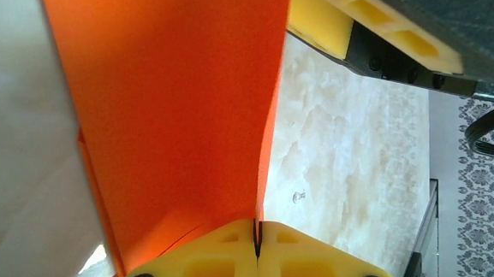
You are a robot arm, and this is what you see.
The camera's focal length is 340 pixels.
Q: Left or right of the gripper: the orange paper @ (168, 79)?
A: left
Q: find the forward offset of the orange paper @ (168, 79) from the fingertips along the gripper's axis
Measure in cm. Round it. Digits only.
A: 3
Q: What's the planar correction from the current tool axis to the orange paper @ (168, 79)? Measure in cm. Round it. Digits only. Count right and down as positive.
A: -3, -4
